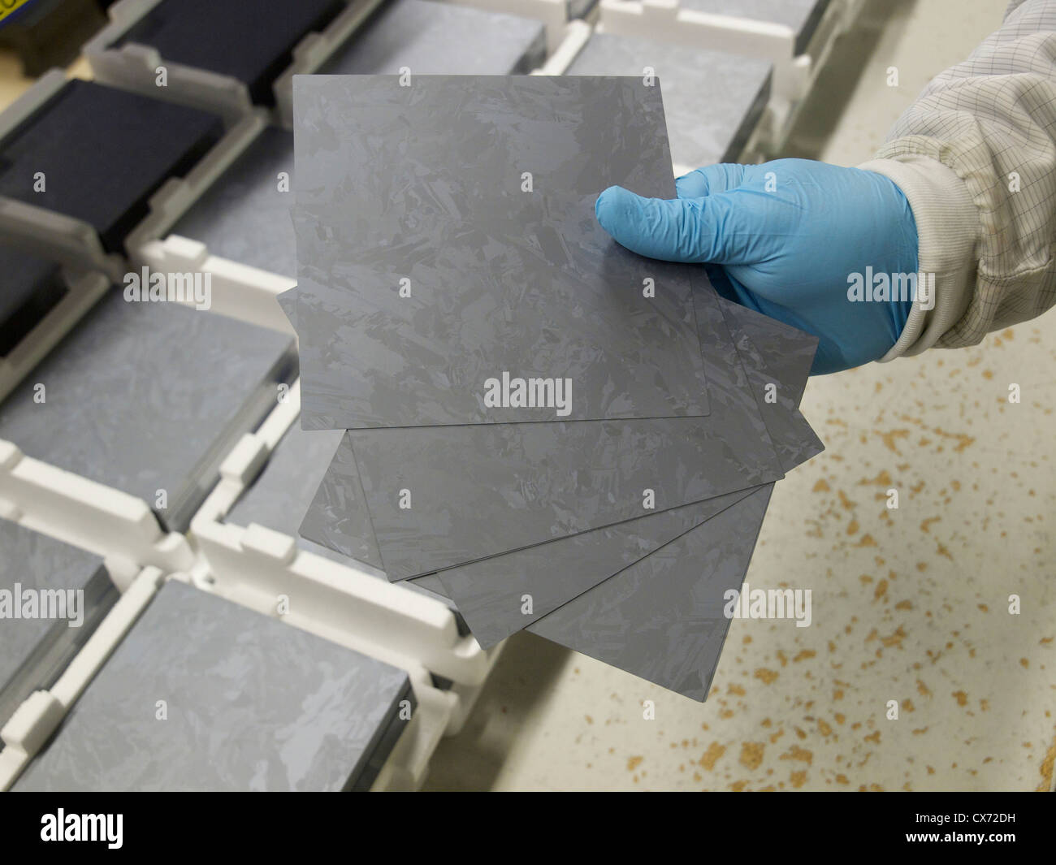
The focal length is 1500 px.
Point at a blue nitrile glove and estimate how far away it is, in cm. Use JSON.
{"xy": [785, 245], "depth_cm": 61.6}
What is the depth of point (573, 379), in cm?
57.5
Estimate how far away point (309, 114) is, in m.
0.594
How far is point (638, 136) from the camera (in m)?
0.613
